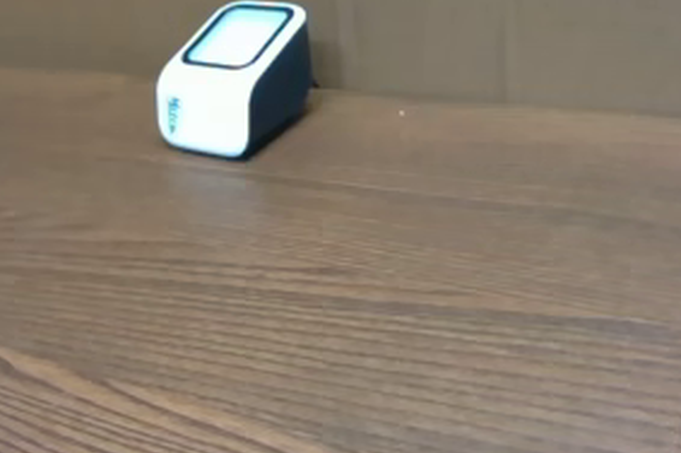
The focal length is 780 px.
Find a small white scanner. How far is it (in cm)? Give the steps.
Pixel: (234, 83)
Edge pixels: (160, 79), (311, 79)
Size in the image = 311 - 160 = 151 px
Actual size ≈ 12.3 cm
Distance from the camera = focal length × actual size / size in the image = 780 × 12.3 / 151 = 63.5 cm
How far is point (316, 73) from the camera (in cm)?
71.6
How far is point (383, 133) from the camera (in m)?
0.616
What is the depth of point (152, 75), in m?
0.812
